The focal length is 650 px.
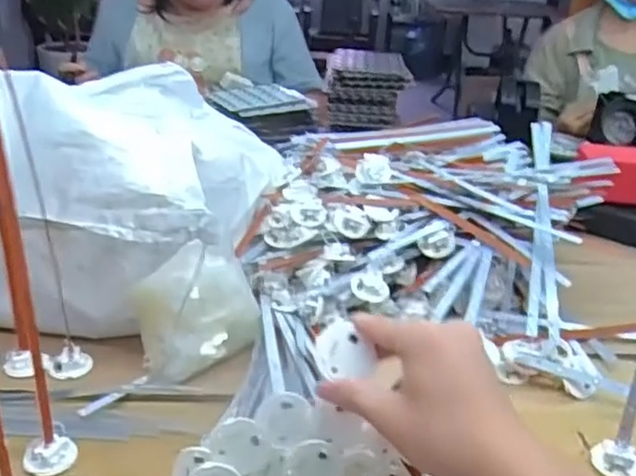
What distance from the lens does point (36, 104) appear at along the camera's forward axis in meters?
0.608

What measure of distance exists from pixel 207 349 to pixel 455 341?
31.0 cm

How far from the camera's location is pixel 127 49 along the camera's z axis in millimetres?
1544

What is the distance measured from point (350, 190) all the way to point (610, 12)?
3.875ft

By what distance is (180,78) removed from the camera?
0.897m

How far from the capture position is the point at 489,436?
1.098ft

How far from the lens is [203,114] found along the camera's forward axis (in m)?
0.949

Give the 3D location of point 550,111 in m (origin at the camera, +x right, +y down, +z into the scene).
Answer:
(0.562, -0.306, 1.578)

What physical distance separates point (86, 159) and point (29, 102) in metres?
0.114

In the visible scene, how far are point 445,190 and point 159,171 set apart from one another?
1.123ft

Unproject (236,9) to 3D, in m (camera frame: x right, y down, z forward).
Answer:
(-0.192, -0.534, 1.529)

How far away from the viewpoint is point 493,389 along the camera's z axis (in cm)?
34.9

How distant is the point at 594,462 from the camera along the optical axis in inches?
21.25

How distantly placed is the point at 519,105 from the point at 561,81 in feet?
1.852

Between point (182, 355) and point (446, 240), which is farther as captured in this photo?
point (446, 240)

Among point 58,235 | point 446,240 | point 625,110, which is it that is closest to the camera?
point 58,235

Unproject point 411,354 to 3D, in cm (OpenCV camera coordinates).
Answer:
(5.2, 6.5, 36.4)

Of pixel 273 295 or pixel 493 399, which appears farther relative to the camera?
pixel 273 295

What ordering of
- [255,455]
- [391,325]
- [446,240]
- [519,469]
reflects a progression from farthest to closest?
[446,240] > [255,455] > [391,325] > [519,469]

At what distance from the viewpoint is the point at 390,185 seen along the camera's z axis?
745 millimetres

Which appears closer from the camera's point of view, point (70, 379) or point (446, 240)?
point (70, 379)

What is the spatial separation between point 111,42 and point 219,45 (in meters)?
0.274

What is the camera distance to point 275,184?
0.786 meters
